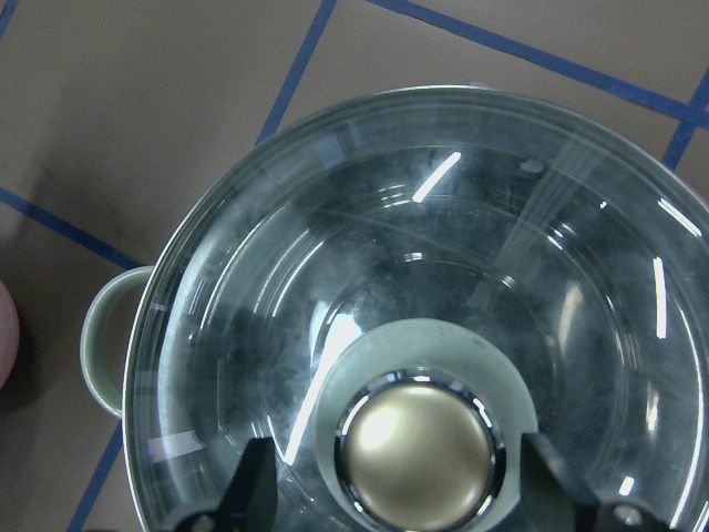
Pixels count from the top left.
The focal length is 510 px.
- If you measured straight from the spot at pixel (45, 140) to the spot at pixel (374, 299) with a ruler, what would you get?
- 0.285 m
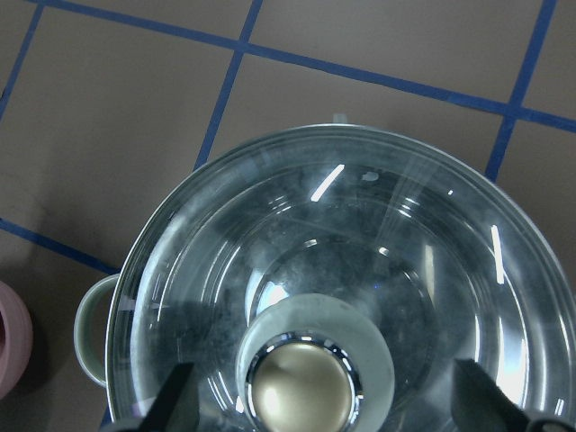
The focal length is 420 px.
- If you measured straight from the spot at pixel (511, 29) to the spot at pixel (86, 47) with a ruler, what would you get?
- 0.404 m
